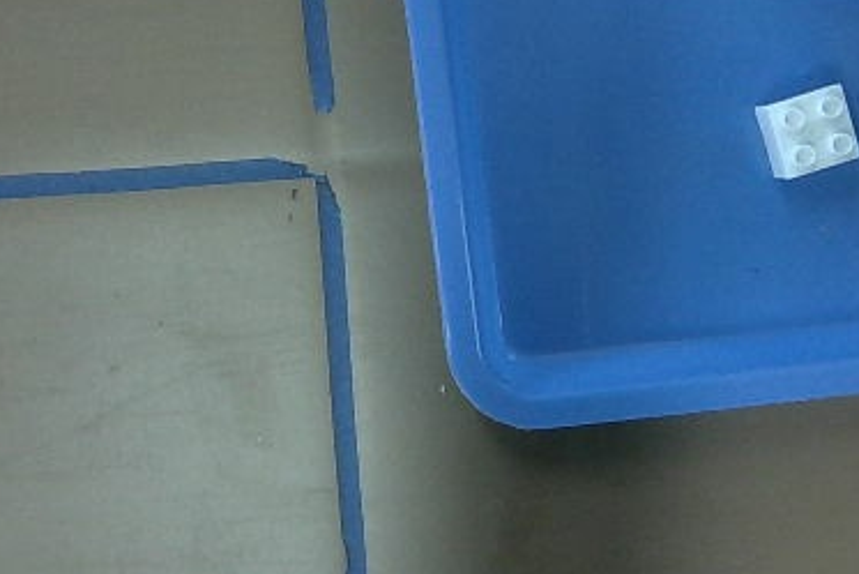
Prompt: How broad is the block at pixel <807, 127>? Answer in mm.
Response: 36 mm wide.

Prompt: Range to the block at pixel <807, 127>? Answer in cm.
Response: Approximately 44.4 cm.

